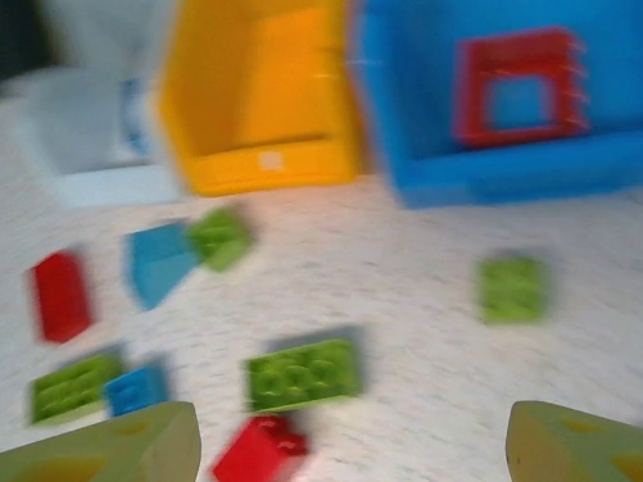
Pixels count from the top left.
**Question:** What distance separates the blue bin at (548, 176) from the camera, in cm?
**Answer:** 23.1 cm

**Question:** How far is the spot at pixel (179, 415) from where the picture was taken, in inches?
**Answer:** 3.3 in

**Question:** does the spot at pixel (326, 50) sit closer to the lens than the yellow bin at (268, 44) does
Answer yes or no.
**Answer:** Yes

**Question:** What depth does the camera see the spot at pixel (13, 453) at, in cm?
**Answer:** 7.2 cm

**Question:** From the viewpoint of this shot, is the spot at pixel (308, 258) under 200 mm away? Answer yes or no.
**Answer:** No

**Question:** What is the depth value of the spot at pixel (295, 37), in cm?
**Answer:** 38.8 cm

